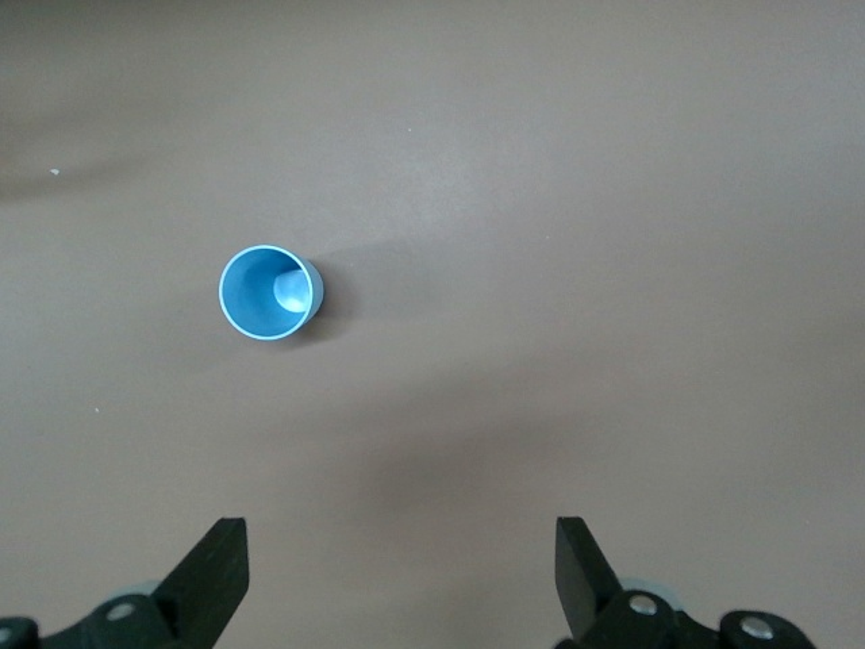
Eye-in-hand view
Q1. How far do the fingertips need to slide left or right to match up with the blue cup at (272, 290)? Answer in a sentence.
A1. The arm's lateral step to align the jaws with the blue cup at (272, 290) is 159 mm to the left.

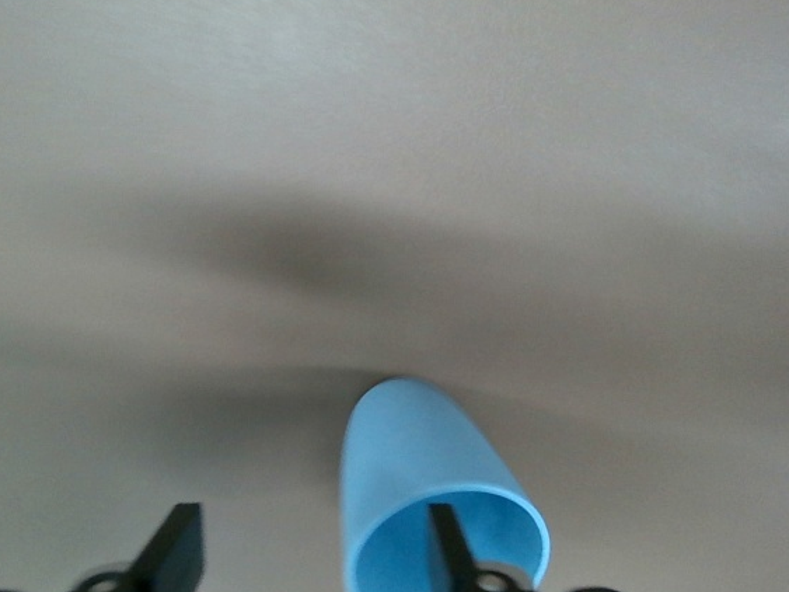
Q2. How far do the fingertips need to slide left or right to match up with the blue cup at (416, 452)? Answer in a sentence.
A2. The arm's lateral step to align the jaws with the blue cup at (416, 452) is 37 mm to the right.

